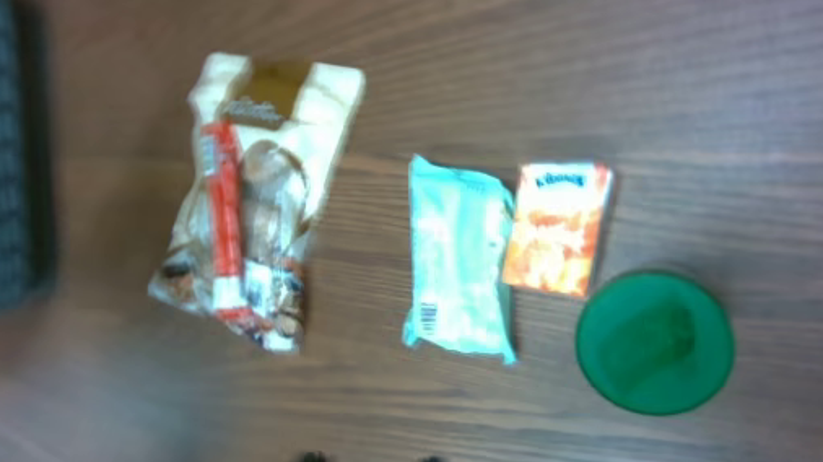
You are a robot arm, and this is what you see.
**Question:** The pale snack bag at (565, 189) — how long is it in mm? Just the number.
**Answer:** 75

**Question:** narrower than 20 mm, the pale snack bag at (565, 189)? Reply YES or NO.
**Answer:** NO.

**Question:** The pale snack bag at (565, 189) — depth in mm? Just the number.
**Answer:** 299

